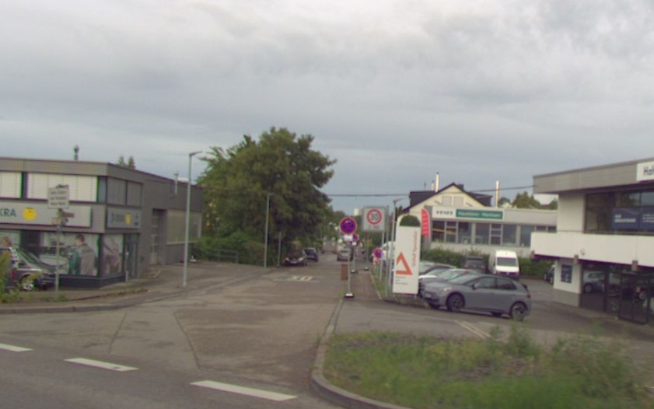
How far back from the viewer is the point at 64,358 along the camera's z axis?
10.6 metres

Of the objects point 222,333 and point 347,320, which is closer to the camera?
point 222,333

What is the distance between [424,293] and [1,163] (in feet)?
78.5

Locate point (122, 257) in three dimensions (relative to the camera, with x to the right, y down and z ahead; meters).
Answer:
(-11.28, 2.92, 44.48)

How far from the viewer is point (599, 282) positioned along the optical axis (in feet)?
149

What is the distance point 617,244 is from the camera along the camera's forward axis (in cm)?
3470

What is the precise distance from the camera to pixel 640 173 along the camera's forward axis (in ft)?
107

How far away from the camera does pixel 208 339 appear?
43.4ft

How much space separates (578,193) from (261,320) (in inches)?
1167

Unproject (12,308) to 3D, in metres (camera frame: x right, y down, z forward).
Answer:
(-7.73, 2.53, 19.98)

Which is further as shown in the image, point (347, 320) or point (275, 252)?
point (275, 252)

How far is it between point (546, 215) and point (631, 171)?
4302 centimetres

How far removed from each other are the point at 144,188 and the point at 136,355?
37743 mm

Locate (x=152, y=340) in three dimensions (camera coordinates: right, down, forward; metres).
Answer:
(-2.85, 2.19, 13.06)

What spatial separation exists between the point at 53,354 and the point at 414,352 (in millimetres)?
5048

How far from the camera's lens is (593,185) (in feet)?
122

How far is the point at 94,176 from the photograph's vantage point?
40.9 meters

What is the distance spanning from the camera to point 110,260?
42.5m

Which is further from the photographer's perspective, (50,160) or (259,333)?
(50,160)

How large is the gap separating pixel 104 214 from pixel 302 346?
3078 cm

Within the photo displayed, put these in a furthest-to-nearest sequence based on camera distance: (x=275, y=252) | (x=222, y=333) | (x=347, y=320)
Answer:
(x=275, y=252), (x=347, y=320), (x=222, y=333)

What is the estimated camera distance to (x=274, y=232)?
70808 millimetres

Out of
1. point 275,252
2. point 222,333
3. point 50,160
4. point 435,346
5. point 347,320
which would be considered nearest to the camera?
point 435,346
